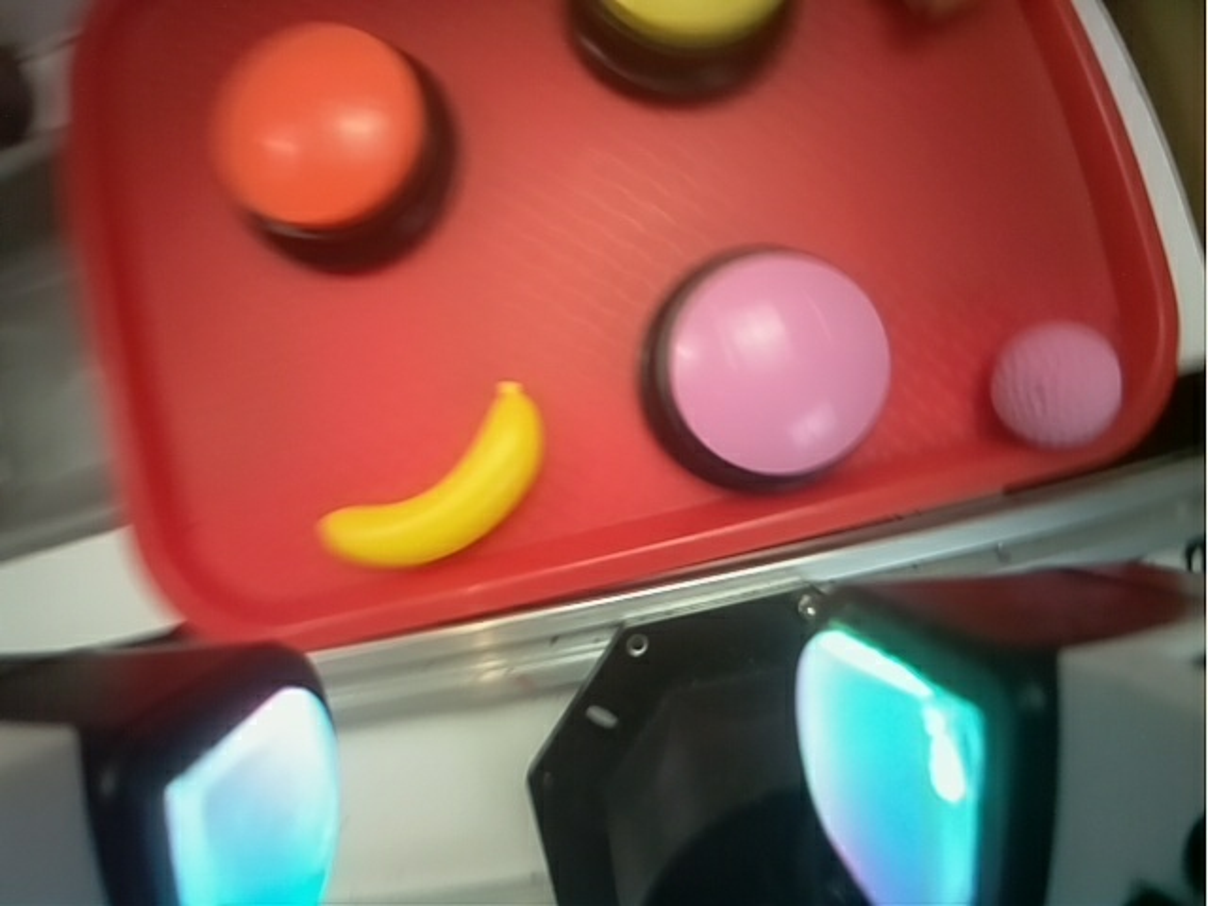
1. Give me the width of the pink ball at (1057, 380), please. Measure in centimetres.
Approximately 4.3cm.
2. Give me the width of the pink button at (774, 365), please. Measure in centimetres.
Approximately 7.4cm.
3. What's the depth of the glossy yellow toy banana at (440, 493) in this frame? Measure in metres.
Estimated at 0.216m.
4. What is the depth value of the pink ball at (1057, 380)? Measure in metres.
It's roughly 0.201m from the lens.
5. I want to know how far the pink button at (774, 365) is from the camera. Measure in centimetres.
19.8cm.
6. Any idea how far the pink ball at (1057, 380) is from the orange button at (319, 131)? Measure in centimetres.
Best guess: 26.1cm.
